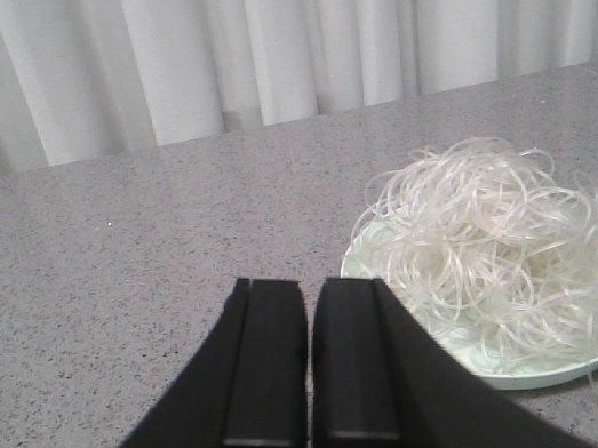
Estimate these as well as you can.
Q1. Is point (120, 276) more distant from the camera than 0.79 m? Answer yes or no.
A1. No

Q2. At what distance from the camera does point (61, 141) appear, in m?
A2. 0.673

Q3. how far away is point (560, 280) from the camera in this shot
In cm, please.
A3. 30.0

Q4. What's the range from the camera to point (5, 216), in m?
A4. 0.577

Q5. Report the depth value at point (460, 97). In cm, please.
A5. 66.7

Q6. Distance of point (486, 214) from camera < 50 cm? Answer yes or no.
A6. Yes

